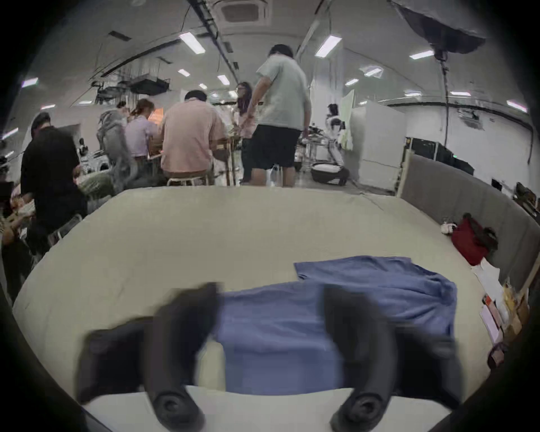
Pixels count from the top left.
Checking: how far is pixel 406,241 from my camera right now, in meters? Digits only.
0.46

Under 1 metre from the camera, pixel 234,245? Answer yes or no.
yes

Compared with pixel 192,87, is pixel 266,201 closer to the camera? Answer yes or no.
yes

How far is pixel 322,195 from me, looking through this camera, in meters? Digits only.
0.83

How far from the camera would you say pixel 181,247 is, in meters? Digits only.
0.38

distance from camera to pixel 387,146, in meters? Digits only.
2.39

